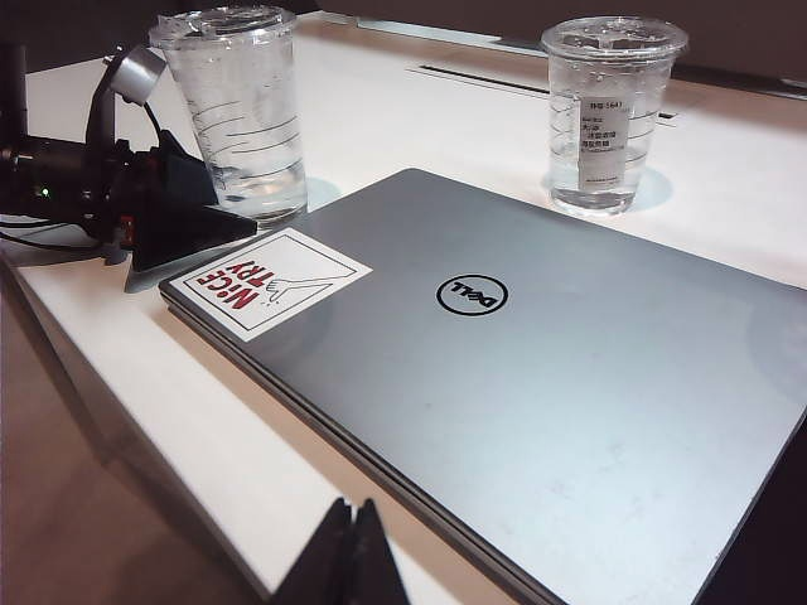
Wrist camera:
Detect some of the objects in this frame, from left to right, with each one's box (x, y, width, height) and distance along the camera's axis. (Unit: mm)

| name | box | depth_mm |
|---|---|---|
| clear plastic cup | [149, 6, 157, 222] | 358 |
| silver laptop | [160, 170, 647, 435] | 245 |
| clear plastic cup | [541, 16, 146, 200] | 365 |

